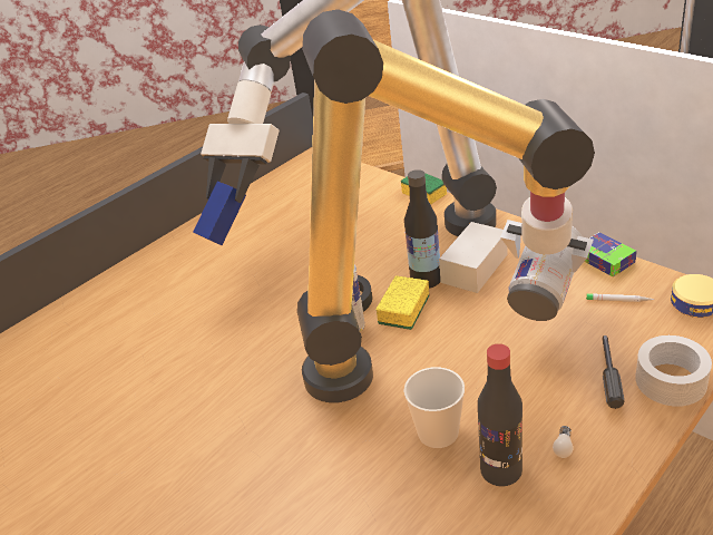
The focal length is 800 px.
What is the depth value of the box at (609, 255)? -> The estimated depth of the box at (609, 255) from the camera is 4.8ft.
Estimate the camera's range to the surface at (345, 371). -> The depth at the surface at (345, 371) is 4.2ft.
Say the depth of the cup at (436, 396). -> The cup at (436, 396) has a depth from the camera of 4.0ft.
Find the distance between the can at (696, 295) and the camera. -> In this image, the depth of the can at (696, 295) is roughly 4.4ft.
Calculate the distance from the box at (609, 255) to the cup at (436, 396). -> The box at (609, 255) and the cup at (436, 396) sit about 1.6ft from each other.
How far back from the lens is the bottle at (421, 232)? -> The camera is separated from the bottle at (421, 232) by 4.7ft.
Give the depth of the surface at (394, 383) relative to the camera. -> The camera's distance to the surface at (394, 383) comes out to 4.3ft.
